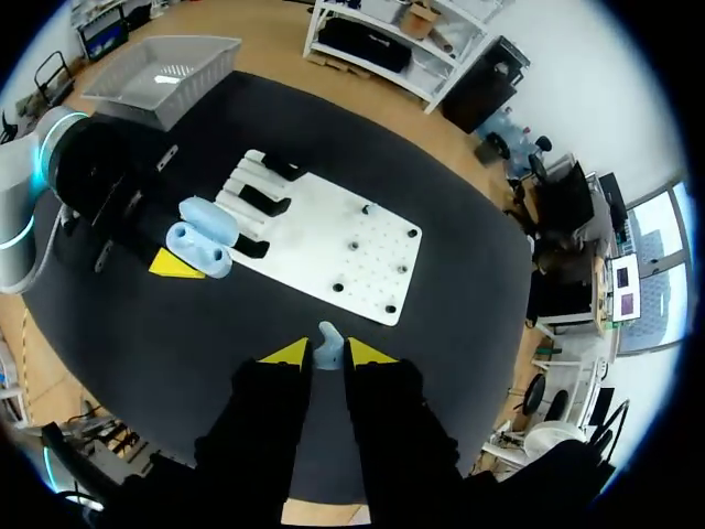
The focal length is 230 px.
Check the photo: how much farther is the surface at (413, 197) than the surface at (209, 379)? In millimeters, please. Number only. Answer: 138
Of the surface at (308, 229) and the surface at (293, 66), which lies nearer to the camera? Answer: surface at (308, 229)
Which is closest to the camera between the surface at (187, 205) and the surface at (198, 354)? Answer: surface at (187, 205)
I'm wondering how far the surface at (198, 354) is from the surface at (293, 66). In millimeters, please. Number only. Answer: 1937
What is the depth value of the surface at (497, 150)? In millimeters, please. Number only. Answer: 1387
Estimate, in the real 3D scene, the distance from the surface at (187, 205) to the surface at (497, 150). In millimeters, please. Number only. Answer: 2028
